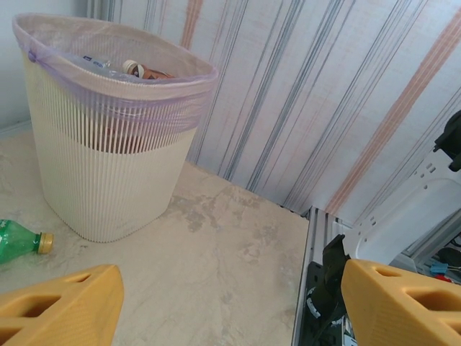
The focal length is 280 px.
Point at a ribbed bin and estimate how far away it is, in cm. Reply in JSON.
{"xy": [114, 137], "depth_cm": 35.5}
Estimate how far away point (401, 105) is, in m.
0.609
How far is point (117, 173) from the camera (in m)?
0.395
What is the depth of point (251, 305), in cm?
47.8
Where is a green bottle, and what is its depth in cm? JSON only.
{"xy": [18, 241], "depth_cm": 39.5}
